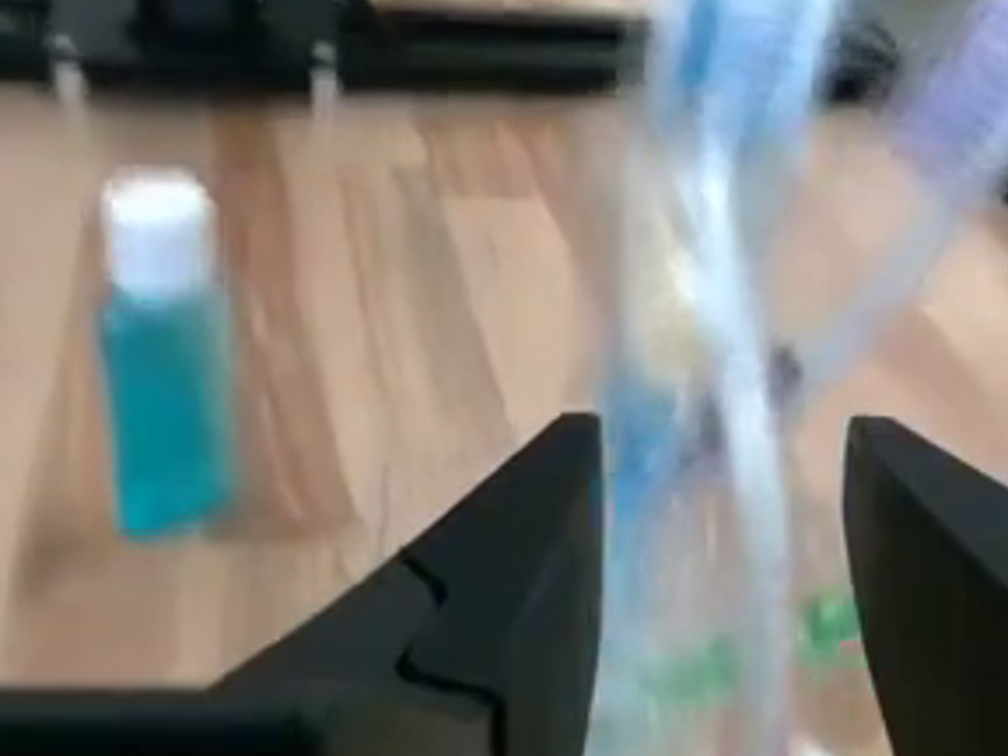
true width of the small blue bottle: 3 cm
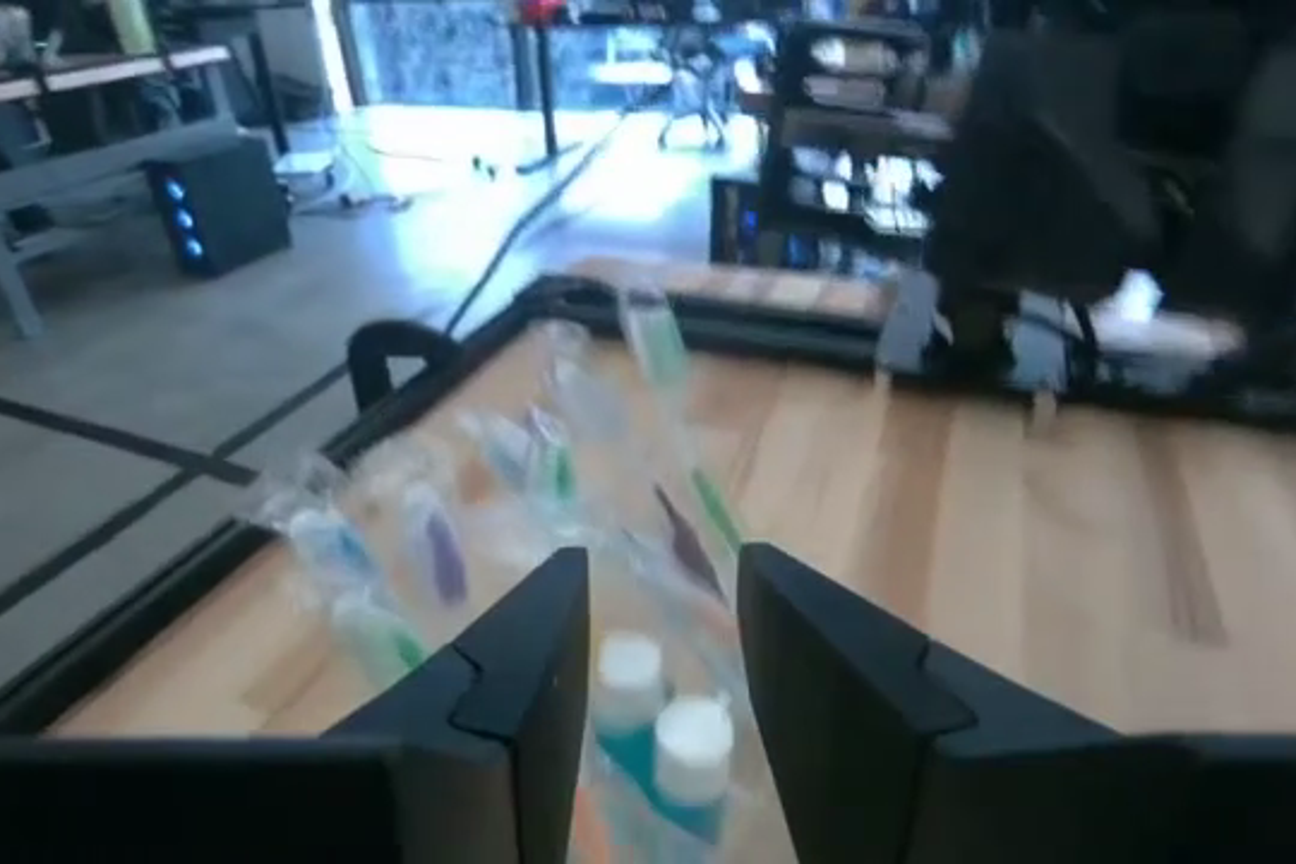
true width of the white cap at (694, 730): 2 cm
